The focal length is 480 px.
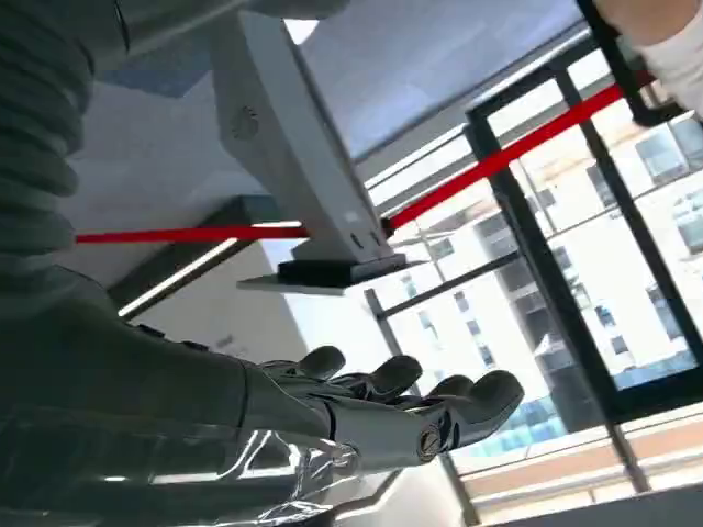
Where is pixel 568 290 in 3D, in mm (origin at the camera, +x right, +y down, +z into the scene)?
(1424, 176, 2990)

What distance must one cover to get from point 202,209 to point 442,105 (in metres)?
1.763

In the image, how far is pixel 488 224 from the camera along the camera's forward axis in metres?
3.396

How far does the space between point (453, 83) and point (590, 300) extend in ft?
5.409

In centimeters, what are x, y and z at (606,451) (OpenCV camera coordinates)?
(162.5, 120.0, 285.8)

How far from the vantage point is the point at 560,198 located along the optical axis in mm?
3052

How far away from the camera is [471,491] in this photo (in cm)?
333.0

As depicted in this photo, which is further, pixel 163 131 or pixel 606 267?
pixel 606 267

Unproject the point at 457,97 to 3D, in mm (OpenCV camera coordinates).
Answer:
(742, -1157, 3251)

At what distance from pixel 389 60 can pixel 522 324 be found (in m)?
1.975

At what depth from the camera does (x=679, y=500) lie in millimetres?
2012

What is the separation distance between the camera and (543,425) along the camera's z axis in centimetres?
316.2

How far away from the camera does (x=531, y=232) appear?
10.224 ft

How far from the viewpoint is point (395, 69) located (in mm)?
2494

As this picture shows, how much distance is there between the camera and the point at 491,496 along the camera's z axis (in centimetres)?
325.4

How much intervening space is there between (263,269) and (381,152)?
1.324 meters

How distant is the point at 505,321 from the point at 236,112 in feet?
8.558

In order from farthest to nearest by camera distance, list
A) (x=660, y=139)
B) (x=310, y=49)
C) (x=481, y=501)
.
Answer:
(x=481, y=501), (x=660, y=139), (x=310, y=49)

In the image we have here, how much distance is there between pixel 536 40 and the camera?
2822 millimetres

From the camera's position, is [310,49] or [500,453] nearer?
[310,49]

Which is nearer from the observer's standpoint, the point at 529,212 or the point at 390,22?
the point at 390,22

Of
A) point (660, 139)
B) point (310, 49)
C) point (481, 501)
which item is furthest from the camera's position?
point (481, 501)

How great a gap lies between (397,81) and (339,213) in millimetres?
1693
